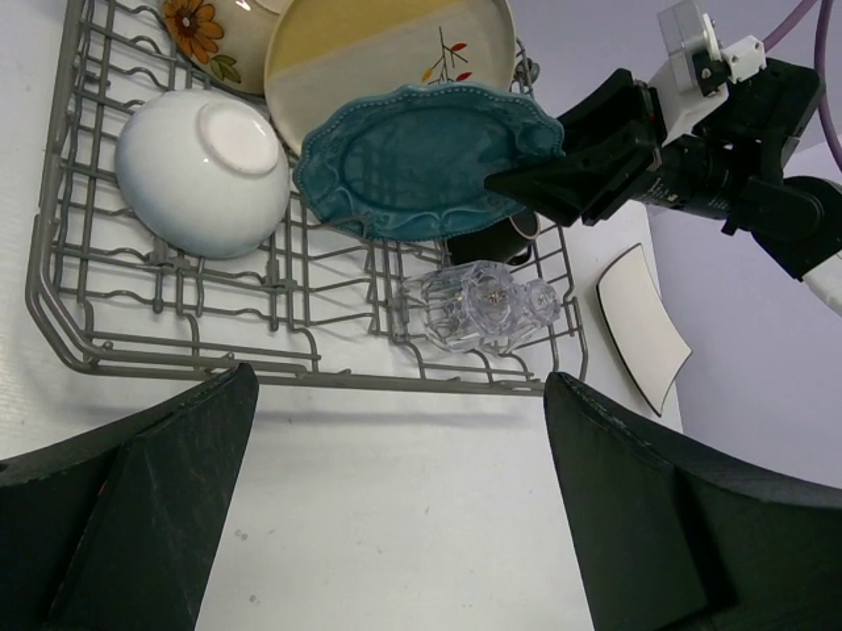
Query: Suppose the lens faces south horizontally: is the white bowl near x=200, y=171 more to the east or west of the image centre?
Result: east
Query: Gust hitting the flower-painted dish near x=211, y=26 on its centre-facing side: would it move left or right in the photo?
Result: left
